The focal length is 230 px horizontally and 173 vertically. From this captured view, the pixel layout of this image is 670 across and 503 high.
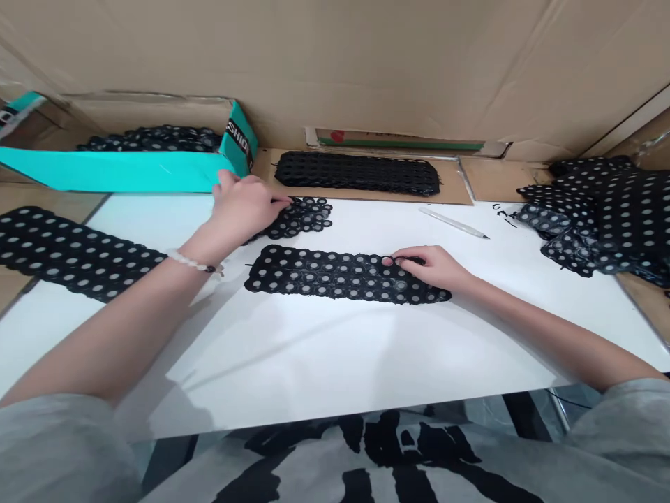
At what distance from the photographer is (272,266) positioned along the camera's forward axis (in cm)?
35.9

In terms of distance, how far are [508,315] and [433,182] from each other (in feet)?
1.100

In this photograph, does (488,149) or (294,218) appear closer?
(294,218)

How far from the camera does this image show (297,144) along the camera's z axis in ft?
1.623

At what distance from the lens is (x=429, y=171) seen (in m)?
0.428

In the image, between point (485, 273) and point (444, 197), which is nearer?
point (485, 273)

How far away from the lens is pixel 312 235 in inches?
15.26

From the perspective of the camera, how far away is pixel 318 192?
43.6 centimetres

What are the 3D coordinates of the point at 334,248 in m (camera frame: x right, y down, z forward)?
(0.001, -0.008, 0.372)

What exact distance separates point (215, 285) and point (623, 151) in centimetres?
88.7

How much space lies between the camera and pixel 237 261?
0.370 metres

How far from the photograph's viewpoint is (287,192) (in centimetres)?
43.9

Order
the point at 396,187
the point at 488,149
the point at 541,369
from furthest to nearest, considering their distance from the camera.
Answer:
the point at 488,149
the point at 396,187
the point at 541,369

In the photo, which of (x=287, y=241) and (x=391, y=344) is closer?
(x=391, y=344)

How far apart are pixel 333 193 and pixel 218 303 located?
298 mm

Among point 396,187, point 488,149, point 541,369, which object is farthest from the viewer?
point 488,149

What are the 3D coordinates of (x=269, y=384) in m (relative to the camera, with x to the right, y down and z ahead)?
(-0.069, 0.195, 0.271)

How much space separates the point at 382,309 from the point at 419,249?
12.3 centimetres

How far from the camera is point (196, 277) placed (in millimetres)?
270

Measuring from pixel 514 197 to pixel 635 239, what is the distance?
21.9 centimetres

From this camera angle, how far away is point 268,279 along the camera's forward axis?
350mm

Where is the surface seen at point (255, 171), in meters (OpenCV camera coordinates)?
(-0.148, -0.207, 0.473)

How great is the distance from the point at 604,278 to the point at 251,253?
599 millimetres
